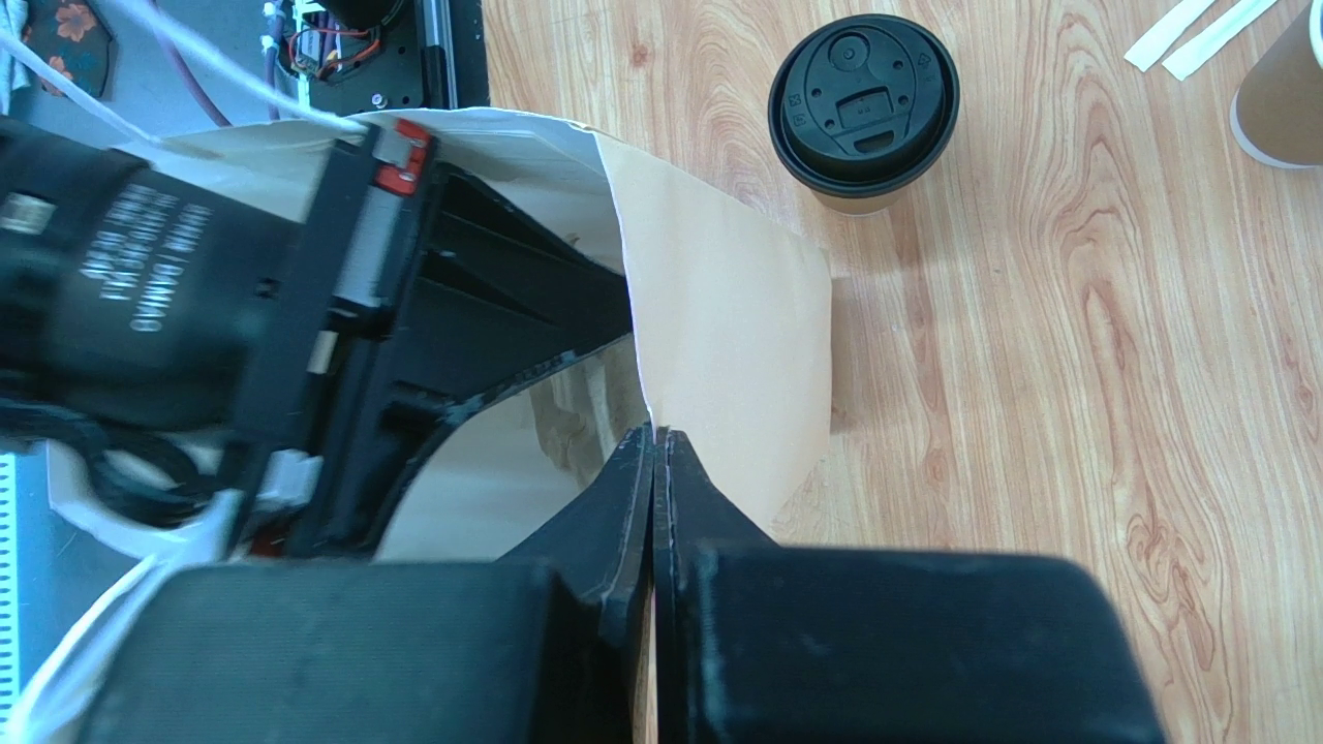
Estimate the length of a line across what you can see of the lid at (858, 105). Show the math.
Real size: about 8.8 cm
Endpoints: (769, 105), (957, 105)
Apparent size = 957 - 769 = 188 px
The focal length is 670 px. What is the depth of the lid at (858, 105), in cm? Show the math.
Depth = focal length * real size / apparent size = 670 * 8.8 / 188 = 31.4 cm
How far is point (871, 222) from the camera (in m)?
0.405
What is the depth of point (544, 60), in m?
0.476
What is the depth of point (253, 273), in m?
0.135
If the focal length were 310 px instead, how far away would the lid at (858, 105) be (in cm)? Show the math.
Depth = focal length * real size / apparent size = 310 * 8.8 / 188 = 14.5 cm
